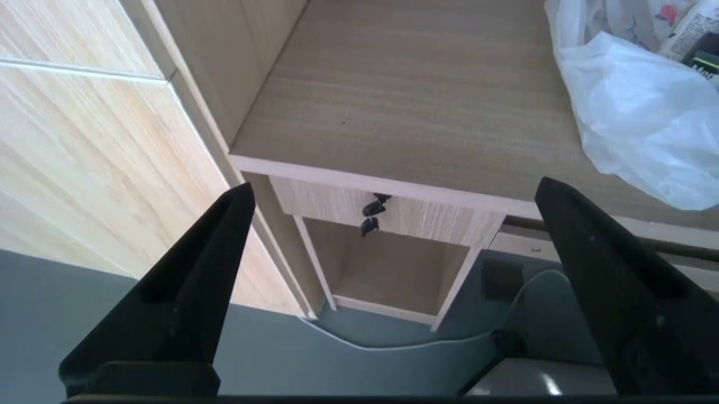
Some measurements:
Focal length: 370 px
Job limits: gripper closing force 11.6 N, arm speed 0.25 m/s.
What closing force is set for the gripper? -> The gripper closing force is set to 11.6 N.
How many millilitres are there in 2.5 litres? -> There are 2,500 millilitres in 2.5 litres.
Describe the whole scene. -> The camera looks down past two black gripper fingers at a light wood desk with a small drawer unit beneath it. A white plastic bag with some items in it sits on the right of the desktop, and pale panels stand on the left. A light-coloured cable runs across the grey floor below.
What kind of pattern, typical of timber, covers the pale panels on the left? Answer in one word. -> Woodgrain
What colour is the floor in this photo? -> The floor is grey.
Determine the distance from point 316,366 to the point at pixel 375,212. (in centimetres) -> 69.4 cm
